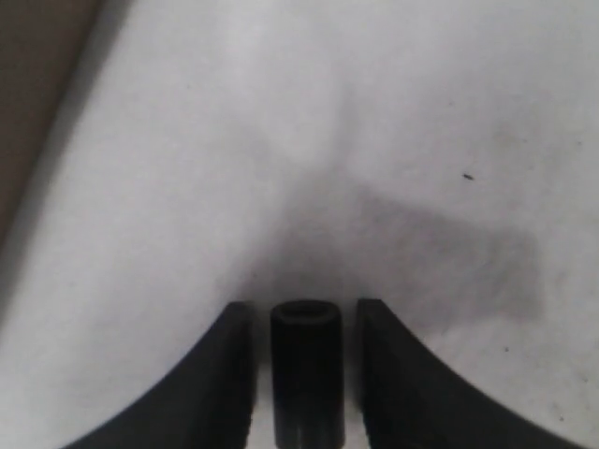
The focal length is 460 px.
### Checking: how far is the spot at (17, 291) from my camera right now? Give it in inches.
4.9

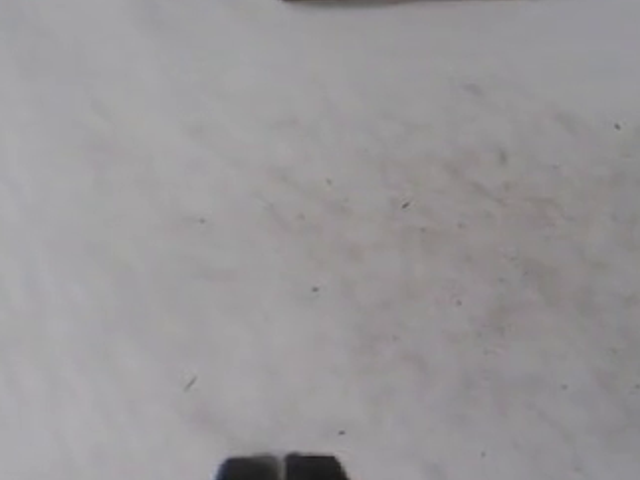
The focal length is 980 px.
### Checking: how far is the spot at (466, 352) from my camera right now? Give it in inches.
12.8

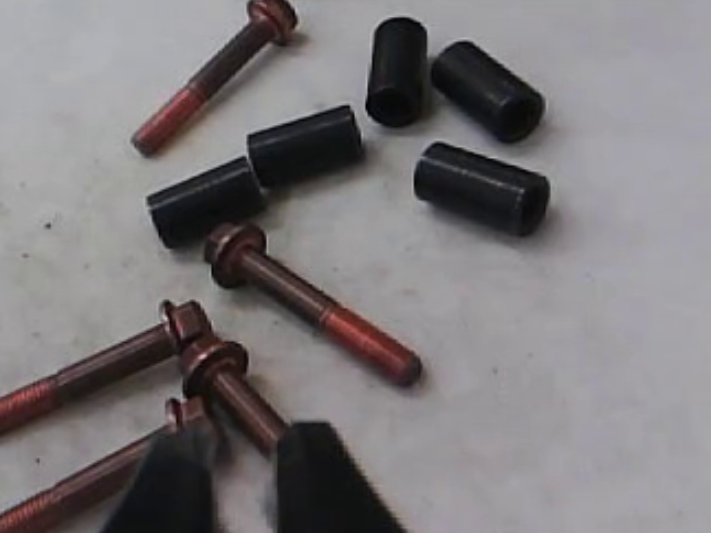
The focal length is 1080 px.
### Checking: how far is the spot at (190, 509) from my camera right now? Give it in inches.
4.1

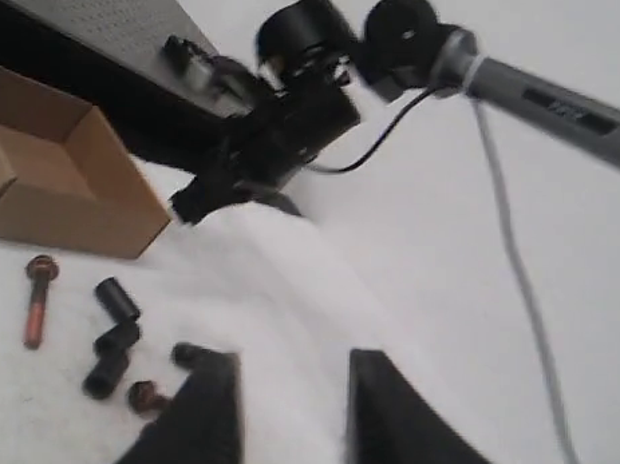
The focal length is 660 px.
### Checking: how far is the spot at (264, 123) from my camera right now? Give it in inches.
21.9

